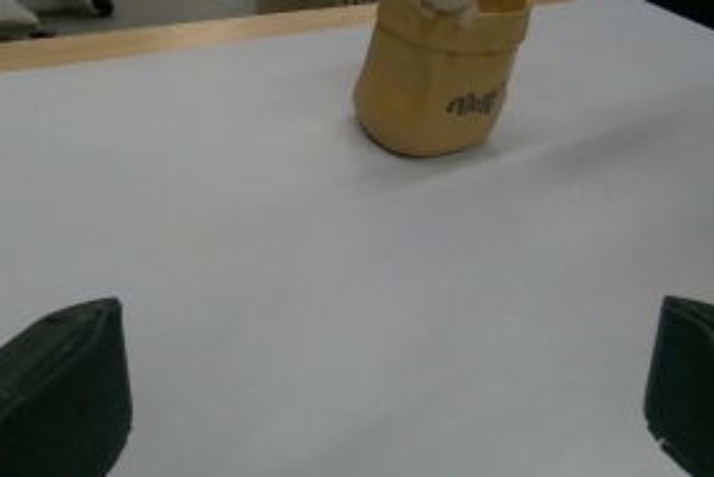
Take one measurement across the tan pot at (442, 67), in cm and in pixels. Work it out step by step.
Actual size ≈ 7.7 cm
Opposite edges: (372, 46), (509, 84)
Apparent size = √((509 - 372)² + (84 - 46)²) = 142 px
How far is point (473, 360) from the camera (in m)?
0.21
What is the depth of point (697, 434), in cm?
7.9
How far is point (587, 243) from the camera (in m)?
0.27
